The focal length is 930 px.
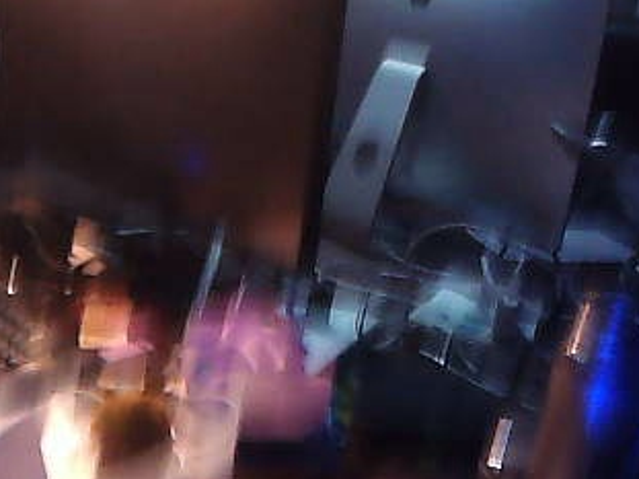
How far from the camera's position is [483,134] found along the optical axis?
143.6 cm

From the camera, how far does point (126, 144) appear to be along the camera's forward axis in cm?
109.5

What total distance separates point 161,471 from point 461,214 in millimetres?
941

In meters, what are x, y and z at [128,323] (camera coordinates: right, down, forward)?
(-0.216, 0.096, 1.056)

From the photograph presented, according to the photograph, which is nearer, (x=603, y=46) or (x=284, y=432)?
(x=284, y=432)

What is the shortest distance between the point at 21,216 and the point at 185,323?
25.2 centimetres

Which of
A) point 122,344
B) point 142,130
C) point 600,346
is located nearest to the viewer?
point 600,346

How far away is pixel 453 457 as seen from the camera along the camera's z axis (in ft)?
2.806

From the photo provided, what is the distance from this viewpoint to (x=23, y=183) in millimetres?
1319

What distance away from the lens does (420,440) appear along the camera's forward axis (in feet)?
2.783

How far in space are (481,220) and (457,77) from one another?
22.5 centimetres

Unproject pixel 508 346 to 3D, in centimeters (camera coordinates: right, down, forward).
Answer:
(22.6, 12.8, 110.7)

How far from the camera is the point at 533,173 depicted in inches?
53.82

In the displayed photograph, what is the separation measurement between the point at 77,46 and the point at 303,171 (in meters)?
0.413

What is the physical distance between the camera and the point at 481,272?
1.334m

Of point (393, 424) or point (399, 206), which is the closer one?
point (393, 424)

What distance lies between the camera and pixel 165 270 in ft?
4.050

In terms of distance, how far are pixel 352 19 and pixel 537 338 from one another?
74.4 cm

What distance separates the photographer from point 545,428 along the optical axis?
668 mm

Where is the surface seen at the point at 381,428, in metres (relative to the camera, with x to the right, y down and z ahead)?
(0.057, 0.173, 0.845)

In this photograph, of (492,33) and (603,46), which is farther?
(492,33)

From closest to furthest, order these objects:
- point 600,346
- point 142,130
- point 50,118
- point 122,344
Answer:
point 600,346
point 122,344
point 142,130
point 50,118

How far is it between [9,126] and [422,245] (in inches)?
25.47
